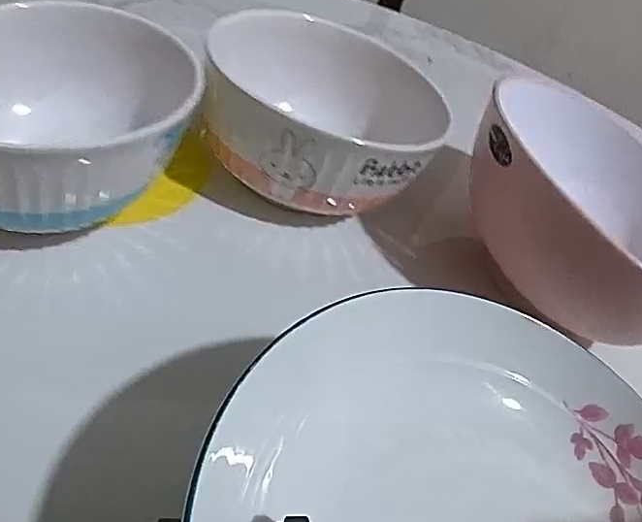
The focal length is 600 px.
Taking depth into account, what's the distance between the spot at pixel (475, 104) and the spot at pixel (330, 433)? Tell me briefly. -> About 380 mm apart.
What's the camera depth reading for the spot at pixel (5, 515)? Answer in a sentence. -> I'd say 143 mm.
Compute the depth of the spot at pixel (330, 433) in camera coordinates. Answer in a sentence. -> The spot at pixel (330, 433) sits about 141 mm away.
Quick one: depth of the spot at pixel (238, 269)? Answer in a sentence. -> I'd say 243 mm.
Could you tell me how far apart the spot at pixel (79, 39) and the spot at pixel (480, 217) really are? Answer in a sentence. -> That's roughly 196 mm.
